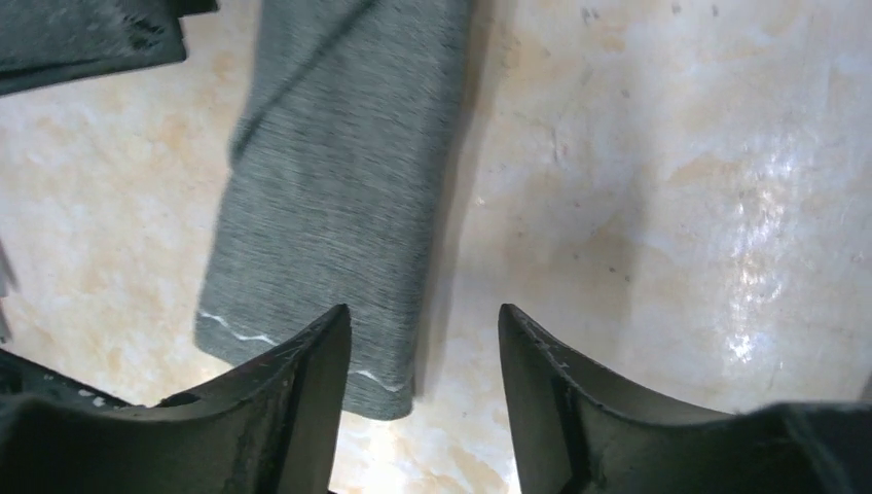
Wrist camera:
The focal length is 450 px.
* **lateral correction for the grey cloth at x=343, y=136:** 2.9 centimeters left.
* **distance camera to the grey cloth at x=343, y=136:** 15.7 centimeters.
